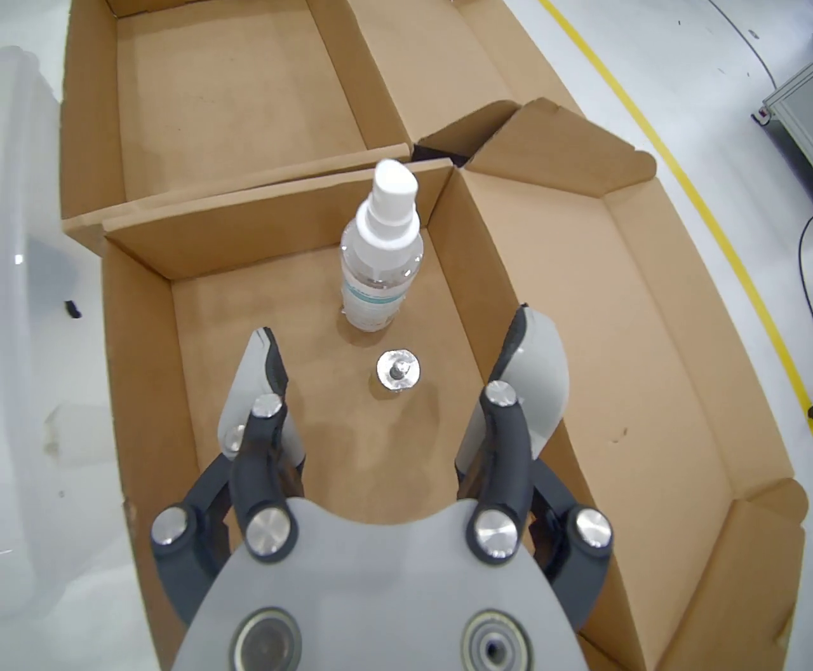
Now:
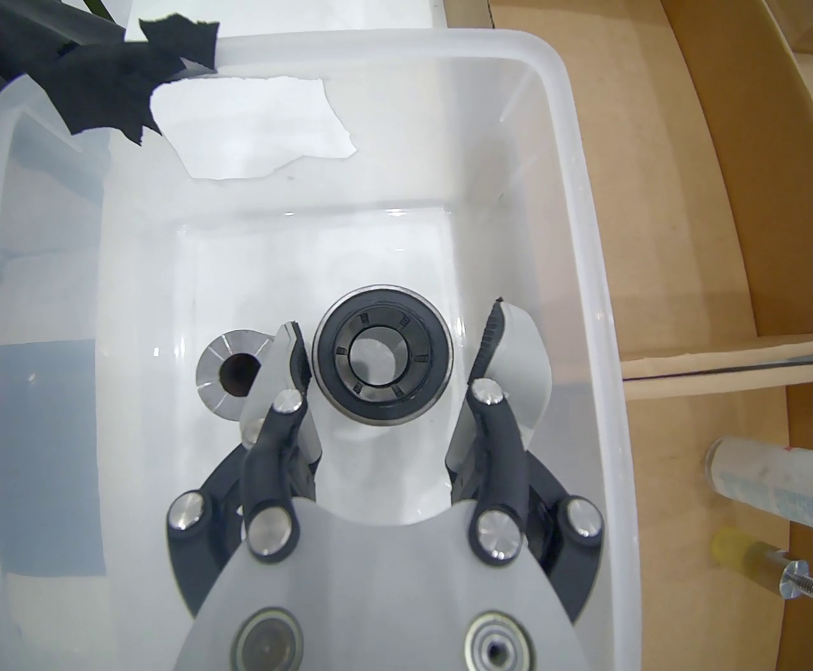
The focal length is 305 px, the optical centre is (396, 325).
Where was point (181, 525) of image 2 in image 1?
on the gripper
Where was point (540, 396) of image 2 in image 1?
moved
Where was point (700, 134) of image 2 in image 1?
[324, 74]
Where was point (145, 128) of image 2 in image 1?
out of view
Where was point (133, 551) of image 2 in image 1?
out of view
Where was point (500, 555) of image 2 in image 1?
on the gripper
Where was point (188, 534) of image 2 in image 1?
on the gripper
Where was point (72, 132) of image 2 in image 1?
out of view
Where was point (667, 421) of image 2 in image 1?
[299, 280]
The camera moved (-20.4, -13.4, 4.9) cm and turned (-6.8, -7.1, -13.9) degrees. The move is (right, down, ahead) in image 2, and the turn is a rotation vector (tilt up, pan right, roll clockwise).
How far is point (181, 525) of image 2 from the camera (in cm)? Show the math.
In image 1: it moves with the camera, so can't triangulate
Depth ≈ 6.5 cm
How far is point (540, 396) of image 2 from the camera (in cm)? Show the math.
In image 1: it moved, so can't triangulate
Depth ≈ 8.9 cm
